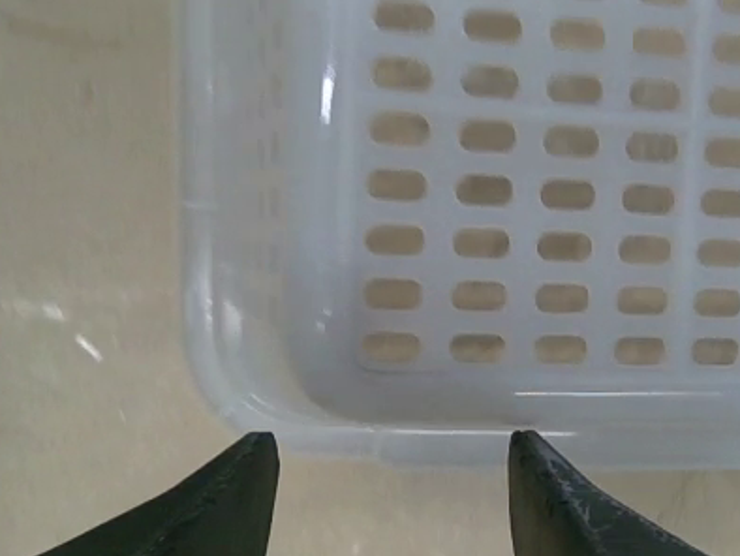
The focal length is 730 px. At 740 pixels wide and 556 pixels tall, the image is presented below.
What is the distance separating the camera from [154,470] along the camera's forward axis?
229 mm

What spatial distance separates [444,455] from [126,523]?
6.05 inches

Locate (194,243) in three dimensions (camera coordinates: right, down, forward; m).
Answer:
(-0.052, -0.010, 0.226)

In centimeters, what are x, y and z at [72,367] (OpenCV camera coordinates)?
(-8.9, 2.7, 22.5)

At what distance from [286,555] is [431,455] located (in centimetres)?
5.7

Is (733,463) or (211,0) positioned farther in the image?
(733,463)

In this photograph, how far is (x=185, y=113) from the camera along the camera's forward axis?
223 mm

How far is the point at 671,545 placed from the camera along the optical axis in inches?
3.28

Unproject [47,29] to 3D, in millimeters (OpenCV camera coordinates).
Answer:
(-91, -70, 219)

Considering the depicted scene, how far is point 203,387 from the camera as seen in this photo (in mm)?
229

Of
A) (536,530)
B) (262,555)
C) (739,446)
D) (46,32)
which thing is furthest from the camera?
(739,446)

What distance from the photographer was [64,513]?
0.228 metres

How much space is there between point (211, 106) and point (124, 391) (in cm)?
9.0

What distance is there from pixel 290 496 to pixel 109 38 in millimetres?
147

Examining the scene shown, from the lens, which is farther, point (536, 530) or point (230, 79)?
point (230, 79)

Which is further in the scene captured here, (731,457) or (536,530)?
(731,457)

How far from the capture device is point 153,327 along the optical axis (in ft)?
0.744

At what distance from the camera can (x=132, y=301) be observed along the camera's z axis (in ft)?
0.740

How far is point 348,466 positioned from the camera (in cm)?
23.4

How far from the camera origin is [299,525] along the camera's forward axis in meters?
0.234

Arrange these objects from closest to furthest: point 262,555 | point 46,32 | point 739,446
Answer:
1. point 262,555
2. point 46,32
3. point 739,446

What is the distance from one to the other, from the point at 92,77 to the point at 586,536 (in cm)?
19.3

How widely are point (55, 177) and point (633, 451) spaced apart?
7.96 inches
